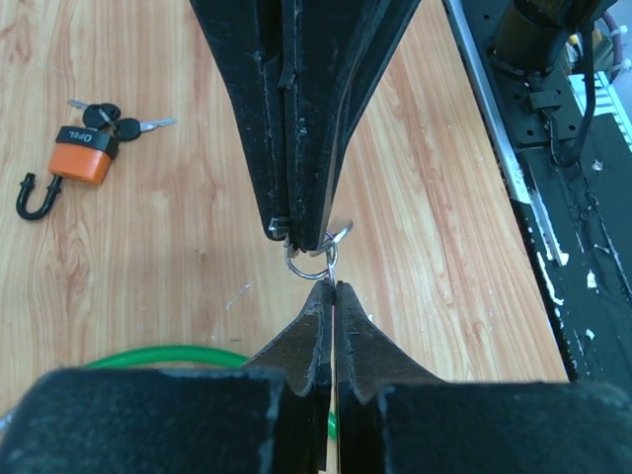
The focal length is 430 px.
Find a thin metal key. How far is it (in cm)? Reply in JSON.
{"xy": [131, 127], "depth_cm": 37.7}
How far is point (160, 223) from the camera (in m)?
0.35
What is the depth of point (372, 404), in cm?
4.1
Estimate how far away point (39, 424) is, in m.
0.03
